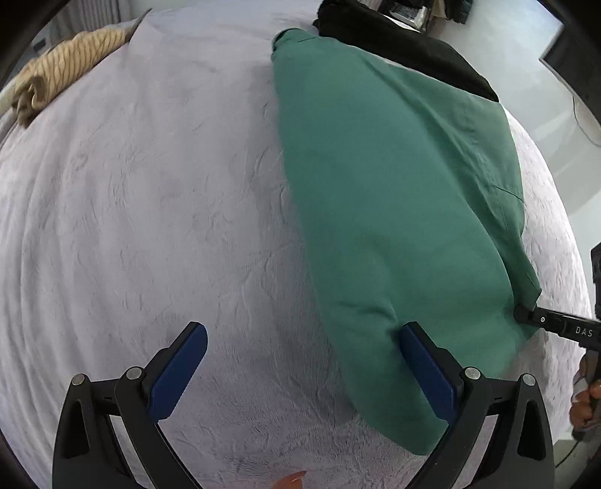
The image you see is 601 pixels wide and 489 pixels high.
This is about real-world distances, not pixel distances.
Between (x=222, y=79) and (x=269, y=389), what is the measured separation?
29.2 cm

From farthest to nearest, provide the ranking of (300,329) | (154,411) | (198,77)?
(198,77) > (300,329) > (154,411)

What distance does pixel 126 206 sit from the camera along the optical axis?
0.15m

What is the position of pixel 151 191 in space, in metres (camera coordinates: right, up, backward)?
(-0.122, 0.052, -0.156)

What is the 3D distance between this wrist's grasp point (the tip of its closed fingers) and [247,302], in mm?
34

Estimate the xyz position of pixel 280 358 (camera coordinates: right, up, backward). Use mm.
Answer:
(-12, -62, -130)

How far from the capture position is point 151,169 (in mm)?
161

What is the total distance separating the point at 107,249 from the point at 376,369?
8.35 inches

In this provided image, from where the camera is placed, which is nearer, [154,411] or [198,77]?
[154,411]

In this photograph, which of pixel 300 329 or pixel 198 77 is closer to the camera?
pixel 300 329

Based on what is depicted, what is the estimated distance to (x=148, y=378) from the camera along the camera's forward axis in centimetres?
6.1

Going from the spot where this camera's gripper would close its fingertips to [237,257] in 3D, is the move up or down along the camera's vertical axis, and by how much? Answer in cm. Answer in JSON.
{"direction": "up", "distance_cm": 3.4}

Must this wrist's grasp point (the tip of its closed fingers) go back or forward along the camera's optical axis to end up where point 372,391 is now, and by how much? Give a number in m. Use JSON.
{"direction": "back", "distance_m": 0.027}

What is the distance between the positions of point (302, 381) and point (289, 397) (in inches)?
0.52

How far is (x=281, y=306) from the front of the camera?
0.450 feet

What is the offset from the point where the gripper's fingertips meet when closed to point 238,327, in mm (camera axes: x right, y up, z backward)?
(-38, -9, -3)

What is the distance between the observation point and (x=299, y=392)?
0.12m

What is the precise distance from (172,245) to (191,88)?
18.2 cm

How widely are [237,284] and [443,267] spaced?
0.13 m

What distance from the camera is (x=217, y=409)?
0.384 ft

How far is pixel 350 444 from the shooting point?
0.370 ft

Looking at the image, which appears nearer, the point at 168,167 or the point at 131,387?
the point at 131,387

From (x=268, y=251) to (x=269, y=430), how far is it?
117 millimetres

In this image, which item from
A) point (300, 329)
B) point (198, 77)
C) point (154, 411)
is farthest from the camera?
point (198, 77)

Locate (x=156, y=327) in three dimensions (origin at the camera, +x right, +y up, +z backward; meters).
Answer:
(-0.099, -0.049, -0.131)

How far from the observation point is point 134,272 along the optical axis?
140 millimetres

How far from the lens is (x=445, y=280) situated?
11.9 centimetres
